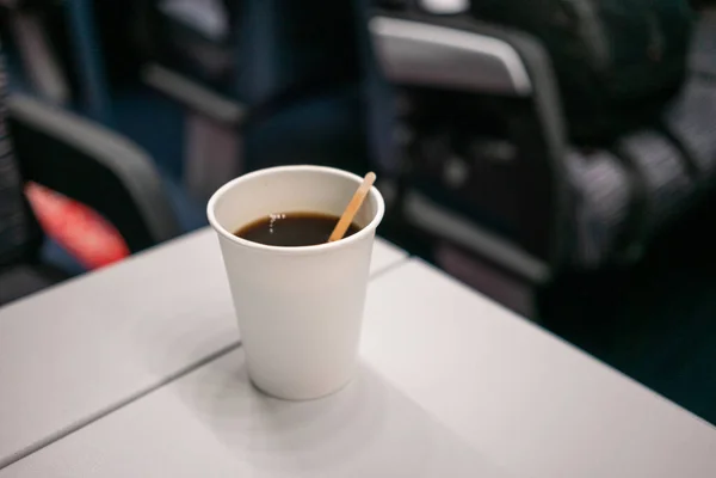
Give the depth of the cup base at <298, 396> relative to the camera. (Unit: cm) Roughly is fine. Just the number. 53
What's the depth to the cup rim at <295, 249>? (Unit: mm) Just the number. 480
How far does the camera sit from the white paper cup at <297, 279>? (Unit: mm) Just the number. 490
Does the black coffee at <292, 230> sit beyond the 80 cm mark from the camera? no
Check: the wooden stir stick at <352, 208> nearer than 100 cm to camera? yes
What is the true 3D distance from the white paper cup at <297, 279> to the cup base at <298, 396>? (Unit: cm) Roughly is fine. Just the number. 7
